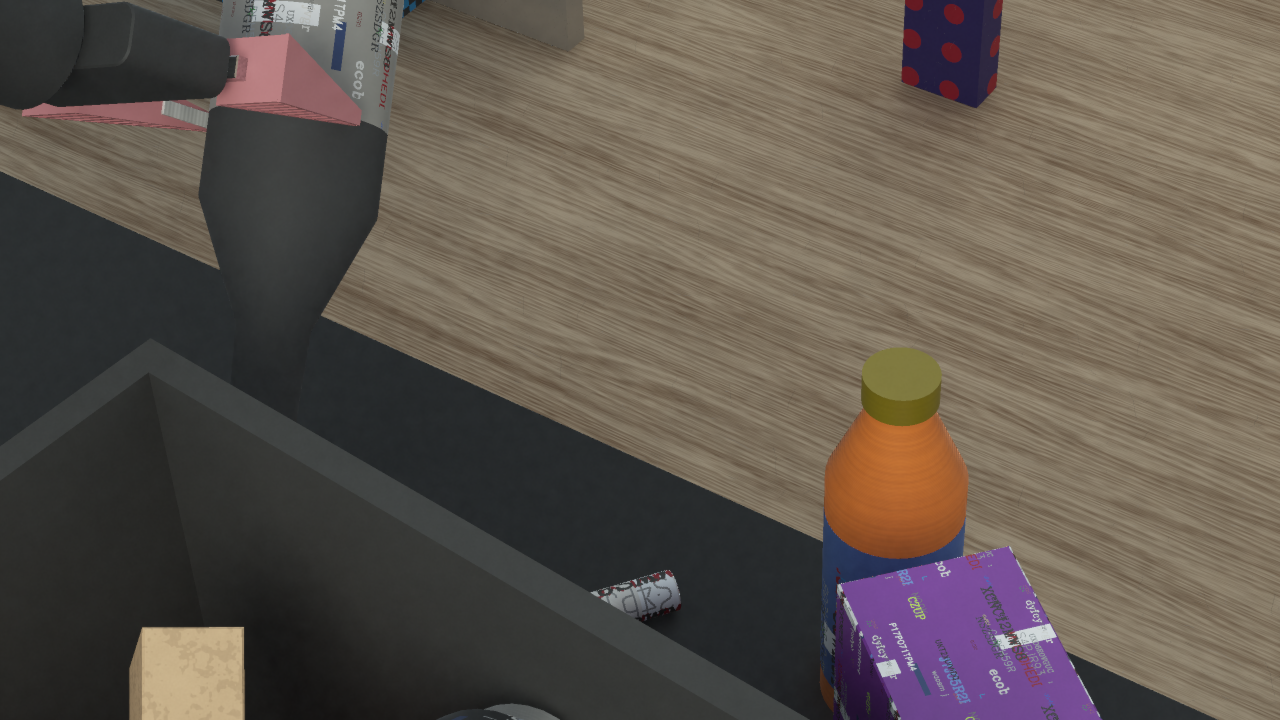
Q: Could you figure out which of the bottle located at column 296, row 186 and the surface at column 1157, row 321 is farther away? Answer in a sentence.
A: The surface at column 1157, row 321 is further.
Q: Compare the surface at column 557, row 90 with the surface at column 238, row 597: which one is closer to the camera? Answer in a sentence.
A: I'd say the surface at column 238, row 597.
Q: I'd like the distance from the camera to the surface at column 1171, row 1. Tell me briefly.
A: Close to 9.4 ft.
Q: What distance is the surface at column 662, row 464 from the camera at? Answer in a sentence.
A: It's 7.7 ft away.
